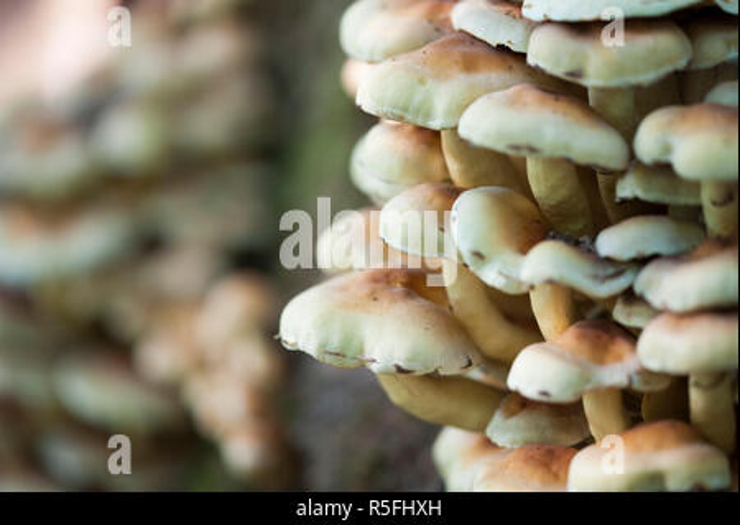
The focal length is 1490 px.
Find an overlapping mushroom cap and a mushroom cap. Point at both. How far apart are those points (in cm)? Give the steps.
Overlapping mushroom cap: pixel (379, 325), depth ≈ 35.1 cm
Mushroom cap: pixel (443, 81), depth ≈ 34.0 cm
Difference in the image plane ≈ 5.8 cm
Depth difference = 35.1 - 34.0 = 1.1 cm
Total distance = sqrt(difference in the image plane^2 + depth difference^2) = sqrt(5.8^2 + 1.1^2) = 5.9 cm
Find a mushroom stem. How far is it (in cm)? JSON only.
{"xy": [443, 399], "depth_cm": 38.0}
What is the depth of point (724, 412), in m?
0.32
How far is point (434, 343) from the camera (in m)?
0.35
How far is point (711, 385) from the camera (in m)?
0.32
